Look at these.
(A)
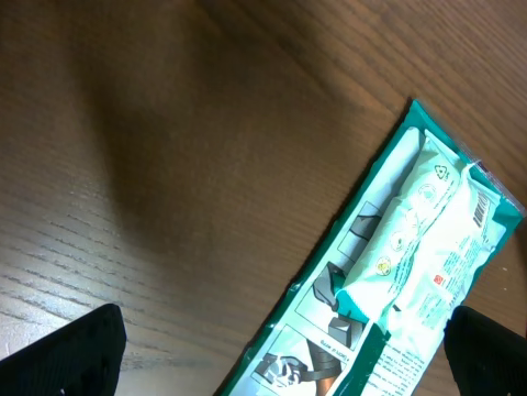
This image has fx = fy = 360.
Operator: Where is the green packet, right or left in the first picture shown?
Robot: right
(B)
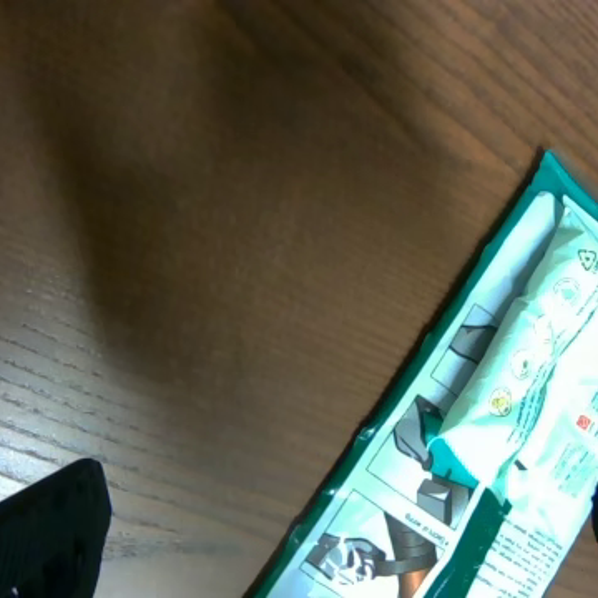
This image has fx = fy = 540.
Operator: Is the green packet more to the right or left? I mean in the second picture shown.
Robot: right
